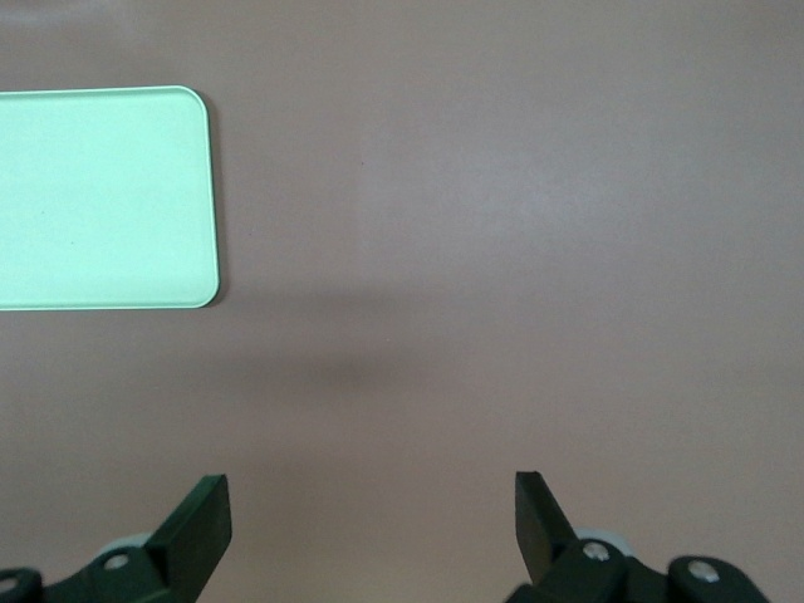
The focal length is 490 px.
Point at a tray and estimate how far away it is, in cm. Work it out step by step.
Pixel: (107, 212)
Endpoints: (105, 89), (109, 308)
Apparent span = √((109 − 105)² + (308 − 89)²) = 219 px
Actual span ≈ 26.7 cm
Distance from the camera = focal length × actual span ÷ apparent span = 490 × 26.7 ÷ 219 = 59.7 cm
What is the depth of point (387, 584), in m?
0.65
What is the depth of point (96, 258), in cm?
60.8
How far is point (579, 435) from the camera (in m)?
0.61
